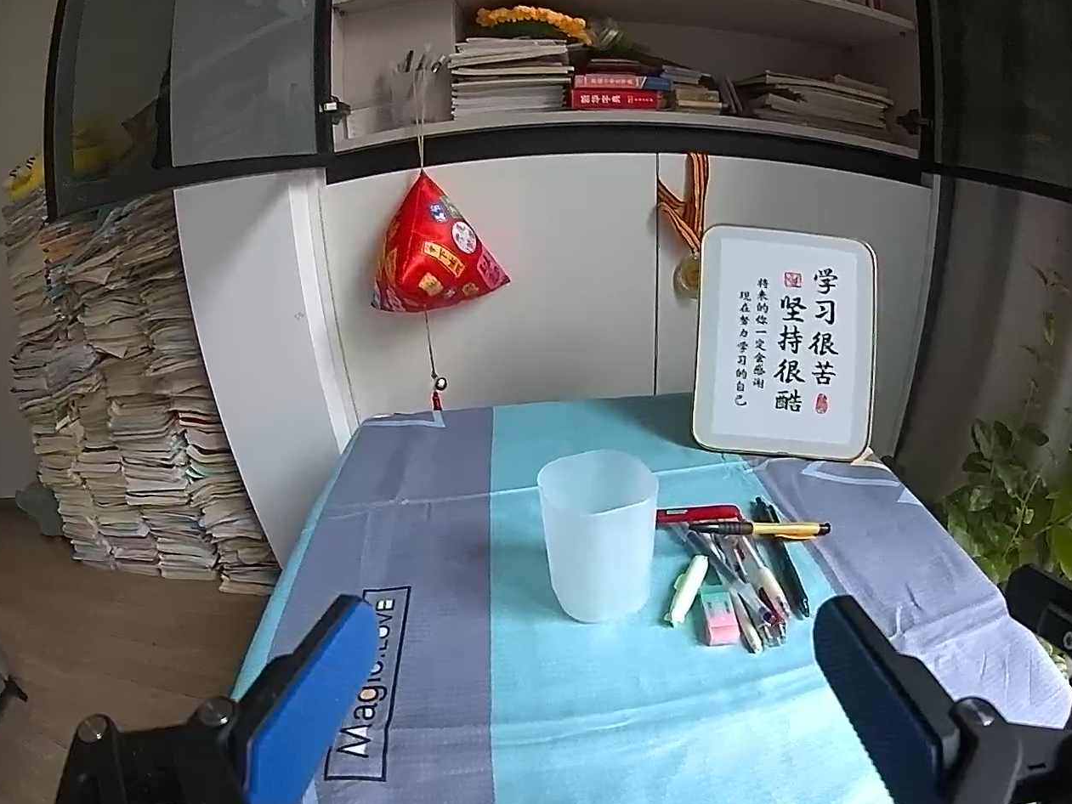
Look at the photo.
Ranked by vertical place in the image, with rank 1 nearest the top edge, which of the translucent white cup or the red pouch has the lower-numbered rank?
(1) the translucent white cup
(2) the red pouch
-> (2) the red pouch
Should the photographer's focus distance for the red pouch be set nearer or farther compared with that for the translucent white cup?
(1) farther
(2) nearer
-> (1) farther
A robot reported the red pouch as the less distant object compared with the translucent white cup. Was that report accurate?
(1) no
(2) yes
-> (1) no
